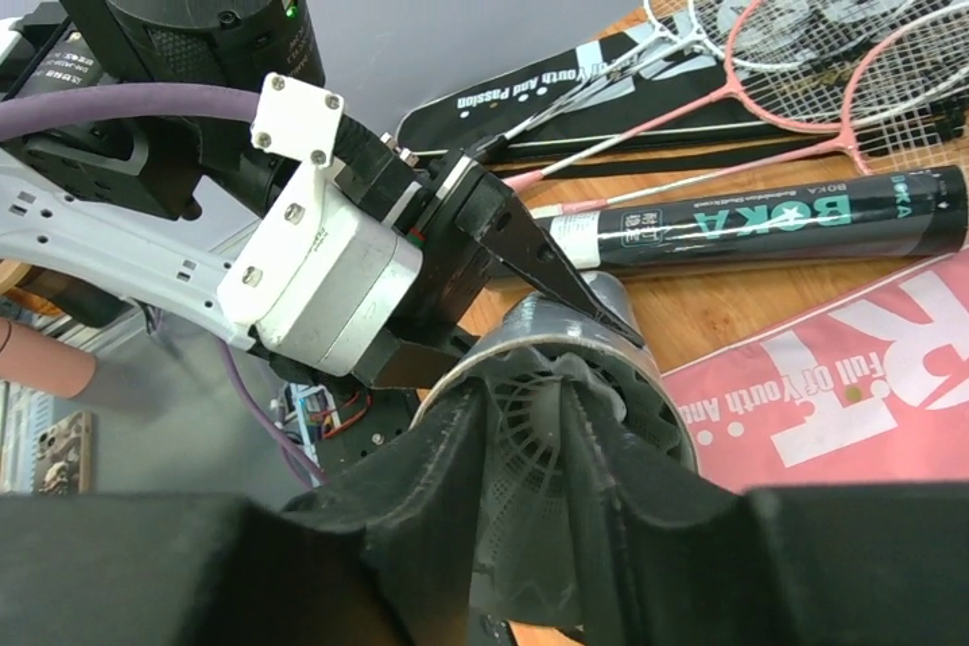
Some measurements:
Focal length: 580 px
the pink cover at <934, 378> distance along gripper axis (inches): 5.9
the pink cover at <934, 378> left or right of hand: right
